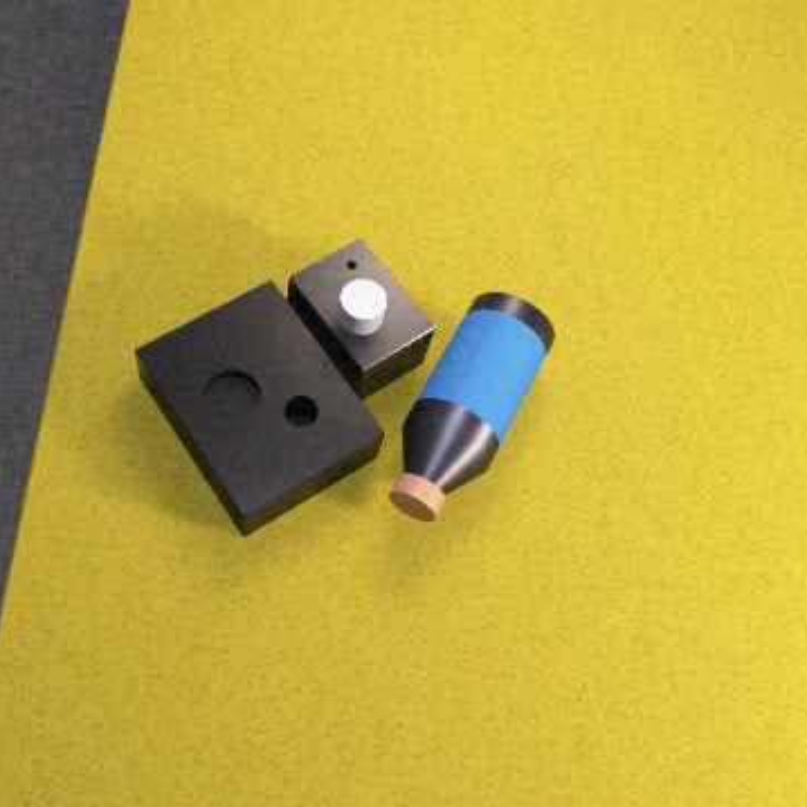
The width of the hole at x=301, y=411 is 2.1 centimetres.
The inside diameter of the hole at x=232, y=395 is 3.4 centimetres.
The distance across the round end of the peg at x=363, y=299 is 2.8 centimetres.
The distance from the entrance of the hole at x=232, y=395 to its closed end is 0.9 centimetres.
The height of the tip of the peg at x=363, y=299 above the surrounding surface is 1.9 centimetres.
